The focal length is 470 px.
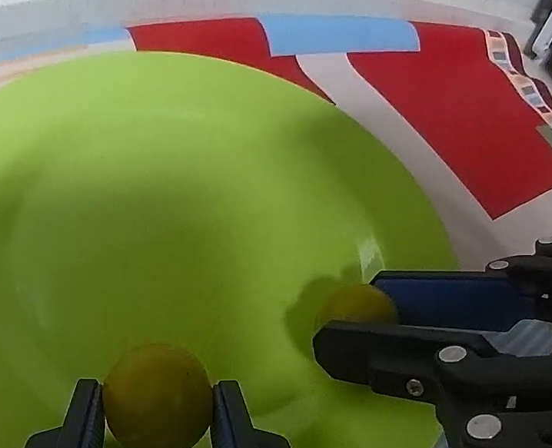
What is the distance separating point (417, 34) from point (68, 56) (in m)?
0.281

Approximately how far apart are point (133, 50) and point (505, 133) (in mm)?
279

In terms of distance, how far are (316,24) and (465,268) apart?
0.190 m

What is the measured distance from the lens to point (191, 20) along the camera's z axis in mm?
261

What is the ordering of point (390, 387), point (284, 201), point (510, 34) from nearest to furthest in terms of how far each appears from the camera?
point (390, 387) < point (284, 201) < point (510, 34)

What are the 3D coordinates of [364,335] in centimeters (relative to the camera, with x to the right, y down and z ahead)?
(2.5, 3.0, 12.7)

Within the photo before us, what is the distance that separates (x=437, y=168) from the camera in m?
0.271

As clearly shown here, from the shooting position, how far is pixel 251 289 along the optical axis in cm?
17.1

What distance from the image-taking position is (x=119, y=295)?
15.1 cm

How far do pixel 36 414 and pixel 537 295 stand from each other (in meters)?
0.151

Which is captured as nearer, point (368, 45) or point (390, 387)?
point (390, 387)

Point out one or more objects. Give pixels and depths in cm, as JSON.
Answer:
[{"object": "green plate", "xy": [162, 153], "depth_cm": 19.7}]

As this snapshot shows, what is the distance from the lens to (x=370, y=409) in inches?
5.77

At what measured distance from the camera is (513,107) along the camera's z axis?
0.382 metres

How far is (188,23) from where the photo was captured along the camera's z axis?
0.847 feet

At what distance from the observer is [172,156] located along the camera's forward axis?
0.197 meters

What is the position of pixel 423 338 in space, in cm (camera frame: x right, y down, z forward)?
(3.8, 2.7, 11.3)

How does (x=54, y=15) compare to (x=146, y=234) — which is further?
(x=54, y=15)
